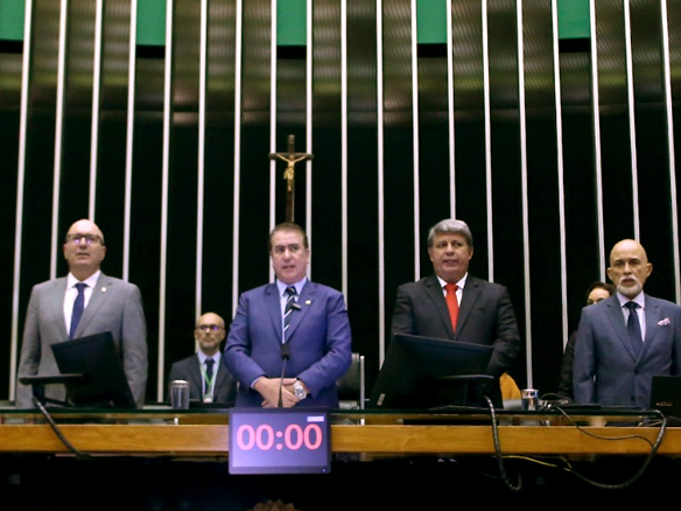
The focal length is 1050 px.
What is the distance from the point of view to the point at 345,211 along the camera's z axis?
6.40m

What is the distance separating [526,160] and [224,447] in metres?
4.43

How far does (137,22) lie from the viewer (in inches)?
256

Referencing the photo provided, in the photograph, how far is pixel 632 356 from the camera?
3731mm

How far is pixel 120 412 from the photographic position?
7.89 ft

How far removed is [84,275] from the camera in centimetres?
386

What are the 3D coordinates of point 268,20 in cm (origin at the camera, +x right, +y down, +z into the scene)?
(-46, -149, 663)

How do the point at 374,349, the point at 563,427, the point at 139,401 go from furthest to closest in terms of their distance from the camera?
the point at 374,349 > the point at 139,401 > the point at 563,427

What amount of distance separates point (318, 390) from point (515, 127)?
356 centimetres

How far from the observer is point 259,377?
3276 millimetres

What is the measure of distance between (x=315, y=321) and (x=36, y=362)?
1.07 meters

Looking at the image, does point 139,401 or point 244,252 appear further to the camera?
point 244,252

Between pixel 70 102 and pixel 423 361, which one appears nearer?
pixel 423 361

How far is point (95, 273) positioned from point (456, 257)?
134cm

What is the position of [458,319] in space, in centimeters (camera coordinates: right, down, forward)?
(40, 22, 363)

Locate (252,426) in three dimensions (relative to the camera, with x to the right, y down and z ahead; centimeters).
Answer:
(-20, 38, 233)

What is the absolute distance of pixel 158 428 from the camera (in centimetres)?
236

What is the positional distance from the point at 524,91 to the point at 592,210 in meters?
0.85

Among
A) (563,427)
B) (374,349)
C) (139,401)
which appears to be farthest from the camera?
(374,349)

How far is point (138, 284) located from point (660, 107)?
3.34m

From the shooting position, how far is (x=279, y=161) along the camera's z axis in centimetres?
641

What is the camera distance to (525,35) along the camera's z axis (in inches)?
261
